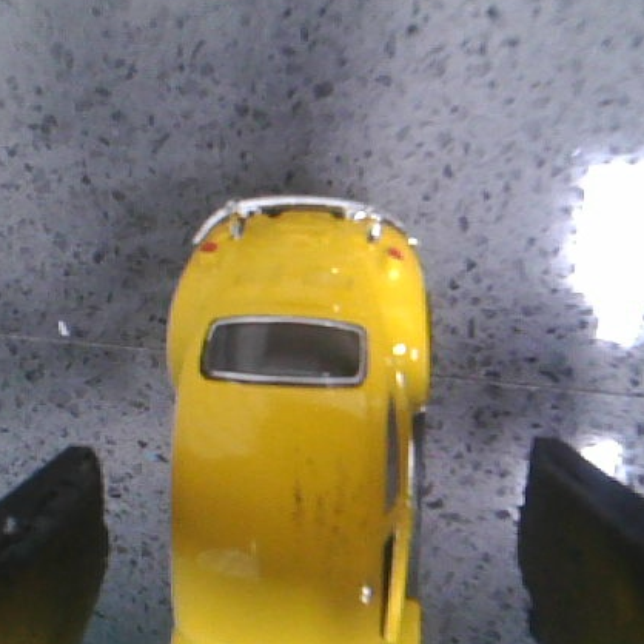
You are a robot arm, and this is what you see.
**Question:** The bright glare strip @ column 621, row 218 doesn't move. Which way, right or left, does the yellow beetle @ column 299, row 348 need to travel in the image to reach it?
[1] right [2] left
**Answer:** 1

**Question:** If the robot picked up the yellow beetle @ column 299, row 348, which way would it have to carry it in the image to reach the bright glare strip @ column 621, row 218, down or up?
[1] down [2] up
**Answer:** 2

